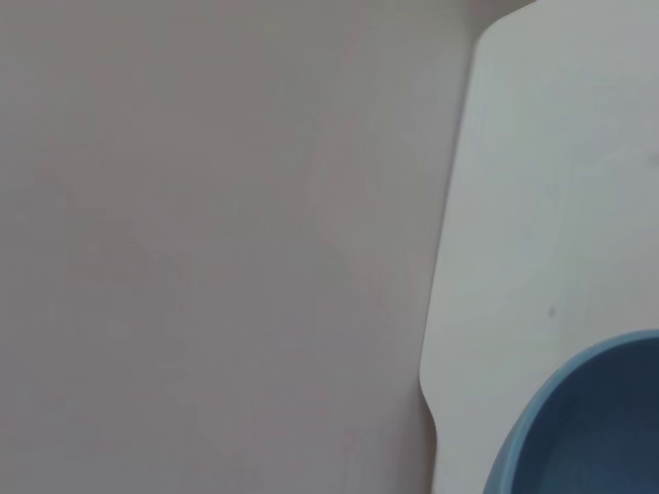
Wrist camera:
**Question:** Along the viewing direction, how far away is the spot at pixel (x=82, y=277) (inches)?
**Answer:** The spot at pixel (x=82, y=277) sits about 11.3 inches away.

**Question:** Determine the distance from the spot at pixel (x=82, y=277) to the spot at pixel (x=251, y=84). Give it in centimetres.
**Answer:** Looks like 16.1 centimetres.

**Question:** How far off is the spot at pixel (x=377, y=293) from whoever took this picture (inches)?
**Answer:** 17.3 inches from the camera.

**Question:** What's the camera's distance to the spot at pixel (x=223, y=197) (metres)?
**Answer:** Maybe 0.352 metres.

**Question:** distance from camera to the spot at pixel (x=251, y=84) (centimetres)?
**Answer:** Looks like 38.1 centimetres.

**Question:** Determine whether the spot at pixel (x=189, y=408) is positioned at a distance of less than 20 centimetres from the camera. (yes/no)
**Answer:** no

